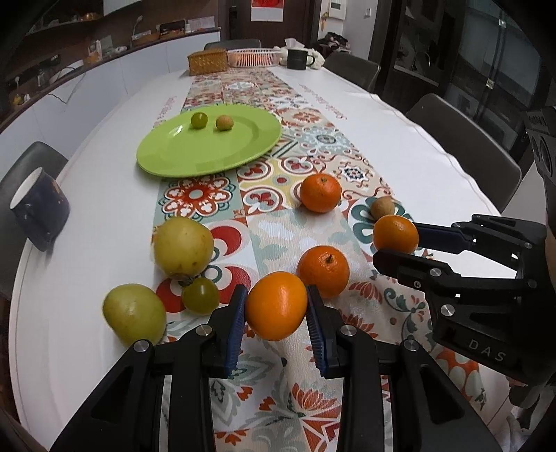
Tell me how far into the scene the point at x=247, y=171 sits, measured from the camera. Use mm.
248 millimetres
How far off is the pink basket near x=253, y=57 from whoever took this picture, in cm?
65.6 centimetres
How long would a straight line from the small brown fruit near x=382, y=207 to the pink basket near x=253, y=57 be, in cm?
87.2 centimetres
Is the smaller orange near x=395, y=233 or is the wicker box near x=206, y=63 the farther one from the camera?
The wicker box
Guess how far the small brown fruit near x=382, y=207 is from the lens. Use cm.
19.6 centimetres
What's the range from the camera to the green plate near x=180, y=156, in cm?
26.0 centimetres
